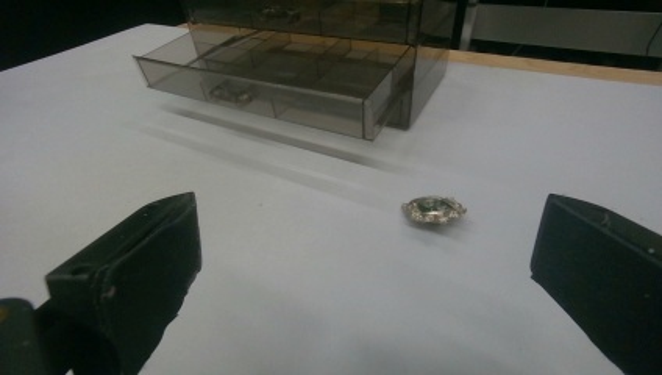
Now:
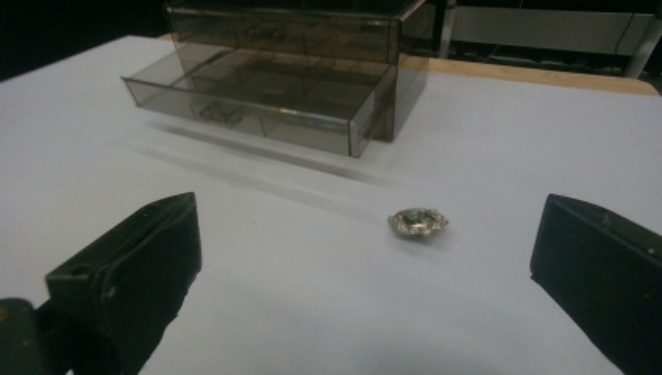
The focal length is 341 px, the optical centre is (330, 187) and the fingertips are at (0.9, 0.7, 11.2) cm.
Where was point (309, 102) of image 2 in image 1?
[323, 85]
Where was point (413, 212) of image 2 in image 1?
[429, 200]
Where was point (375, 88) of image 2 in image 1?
[392, 69]
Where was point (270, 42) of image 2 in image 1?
[285, 22]
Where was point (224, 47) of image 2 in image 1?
[238, 30]
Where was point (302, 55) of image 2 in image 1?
[317, 37]
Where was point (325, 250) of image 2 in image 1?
[334, 237]
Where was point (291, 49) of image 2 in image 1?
[306, 30]
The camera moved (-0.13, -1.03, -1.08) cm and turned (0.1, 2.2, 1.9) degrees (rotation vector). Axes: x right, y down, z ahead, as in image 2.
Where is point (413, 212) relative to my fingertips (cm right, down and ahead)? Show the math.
Match in image 1: (429, 200)
Lens distortion: small
With the camera's turn undone = (429, 200) rotated by (-0.1, -2.2, -1.9) degrees = (415, 197)
Parallax in y = 197 - 212 = -15 px
Pixels from centre = 197 - 187 = 10 px
Depth = (focal length * move down - pixels from centre * move ahead) / parallax = (341 * (-1.03) - 10 * (-1.08)) / (-15) = (-351.23 - (-10.8)) / (-15) = -340.43 / (-15) = 22.7 cm
Right of the camera = (x - centre x) * depth / focal length = (413 - 330) * 22.7 / 341 = 5.5 cm
Down from the camera = (y - centre y) * depth / focal length = (212 - 187) * 22.7 / 341 = 1.7 cm
From the fingertips = (right, down, depth) - fingertips = (5.5, 1.7, 22.7) - (0.9, 0.7, 11.2) = (4.6, 1.0, 11.5) cm
Between the fingers? no
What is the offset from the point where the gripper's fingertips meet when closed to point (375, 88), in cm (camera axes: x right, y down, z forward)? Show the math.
Match in image 1: (392, 69)
Lens distortion: small
With the camera's turn undone = (392, 69) rotated by (-0.1, -2.2, -1.9) degrees = (375, 69)
Parallax in y = 69 - 88 = -19 px
Pixels from centre = 69 - 187 = -118 px
Depth = (focal length * move down - pixels from centre * move ahead) / parallax = (341 * (-1.03) - (-118) * (-1.08)) / (-19) = (-351.23 - 127.44) / (-19) = -478.67 / (-19) = 25.2 cm
Right of the camera = (x - centre x) * depth / focal length = (375 - 330) * 25.2 / 341 = 3.3 cm
Down from the camera = (y - centre y) * depth / focal length = (88 - 187) * 25.2 / 341 = -7.3 cm
From the fingertips = (right, down, depth) - fingertips = (3.3, -7.3, 25.2) - (0.9, 0.7, 11.2) = (2.4, -8.0, 14.0) cm
Between the fingers? no
